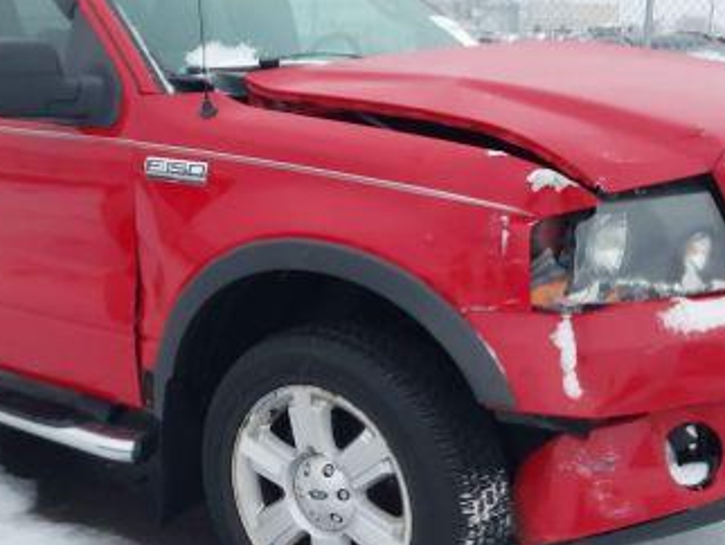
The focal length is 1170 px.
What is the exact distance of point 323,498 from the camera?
287 cm

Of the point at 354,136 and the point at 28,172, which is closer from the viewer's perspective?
the point at 354,136

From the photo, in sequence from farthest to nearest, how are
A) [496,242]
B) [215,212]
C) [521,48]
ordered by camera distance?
[521,48] > [215,212] > [496,242]

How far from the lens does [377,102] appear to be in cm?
274

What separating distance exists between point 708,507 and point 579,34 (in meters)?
7.80

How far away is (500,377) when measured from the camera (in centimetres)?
249

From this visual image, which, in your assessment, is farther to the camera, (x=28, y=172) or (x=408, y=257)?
(x=28, y=172)

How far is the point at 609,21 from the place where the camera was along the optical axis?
31.8 feet

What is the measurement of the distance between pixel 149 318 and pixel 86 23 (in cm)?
87

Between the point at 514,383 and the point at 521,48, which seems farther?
the point at 521,48

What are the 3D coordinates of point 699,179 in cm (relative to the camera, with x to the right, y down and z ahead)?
(72, -20, 262)

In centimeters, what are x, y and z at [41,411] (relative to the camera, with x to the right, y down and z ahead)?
(-99, 43, 354)

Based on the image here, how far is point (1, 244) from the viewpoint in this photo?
3440mm

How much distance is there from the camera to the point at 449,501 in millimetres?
2596

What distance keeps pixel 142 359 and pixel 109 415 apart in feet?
1.08

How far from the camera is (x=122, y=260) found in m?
3.14

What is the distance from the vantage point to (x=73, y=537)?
361cm

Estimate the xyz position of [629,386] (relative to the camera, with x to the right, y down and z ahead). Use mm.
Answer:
(543, 233, 2442)

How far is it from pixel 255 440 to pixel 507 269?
88 centimetres

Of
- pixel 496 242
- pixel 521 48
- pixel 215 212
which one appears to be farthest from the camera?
pixel 521 48

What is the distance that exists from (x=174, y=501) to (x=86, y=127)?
1067mm

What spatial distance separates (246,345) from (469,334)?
2.84 ft

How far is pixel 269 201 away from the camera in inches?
110
